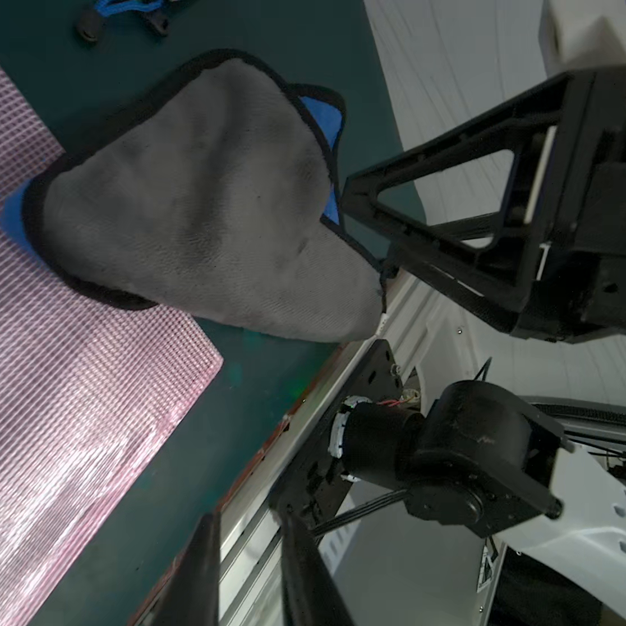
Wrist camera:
Is the grey cloth at (184,218) within 3 centimetres of the gripper's line of approach? Write 1 for yes and 0 for no.
Answer:
0
